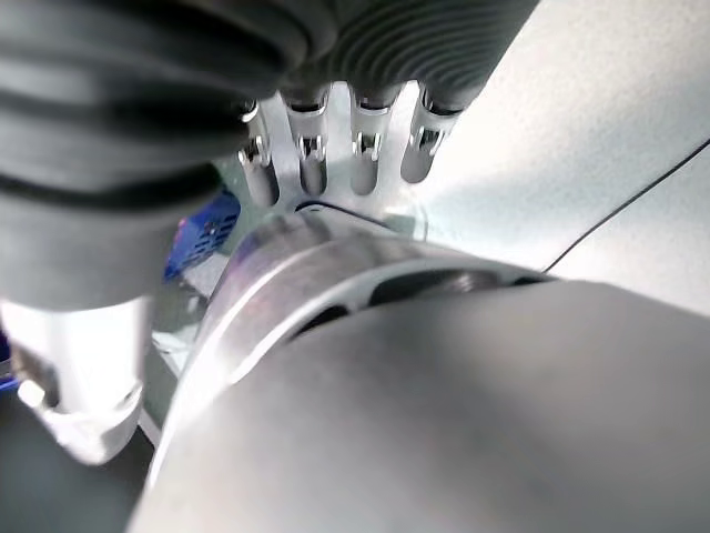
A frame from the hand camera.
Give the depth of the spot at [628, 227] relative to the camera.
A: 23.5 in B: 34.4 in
A

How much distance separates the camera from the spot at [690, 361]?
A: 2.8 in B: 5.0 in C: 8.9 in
A

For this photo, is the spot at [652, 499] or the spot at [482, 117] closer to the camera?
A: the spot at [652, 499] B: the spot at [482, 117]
A

